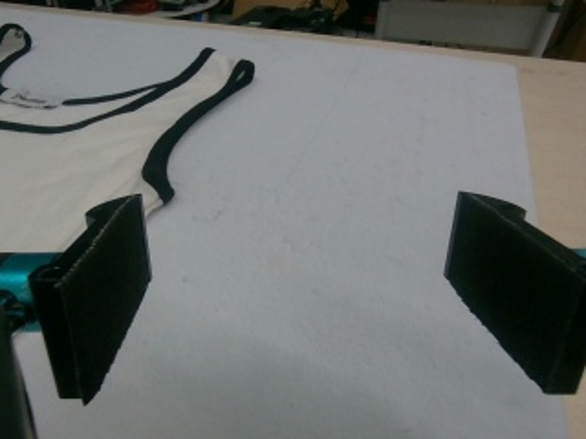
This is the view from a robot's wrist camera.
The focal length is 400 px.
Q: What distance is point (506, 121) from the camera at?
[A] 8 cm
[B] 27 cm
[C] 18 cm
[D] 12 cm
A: [B] 27 cm
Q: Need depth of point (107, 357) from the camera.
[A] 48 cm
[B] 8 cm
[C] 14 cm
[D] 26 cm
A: [B] 8 cm
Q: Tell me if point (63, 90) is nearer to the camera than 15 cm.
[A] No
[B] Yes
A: [A] No
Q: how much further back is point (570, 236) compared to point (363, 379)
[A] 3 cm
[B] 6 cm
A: [B] 6 cm
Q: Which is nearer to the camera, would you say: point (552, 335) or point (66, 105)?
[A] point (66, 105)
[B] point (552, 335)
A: [B] point (552, 335)
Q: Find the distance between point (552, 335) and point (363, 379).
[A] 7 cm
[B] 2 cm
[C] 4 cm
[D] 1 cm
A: [A] 7 cm
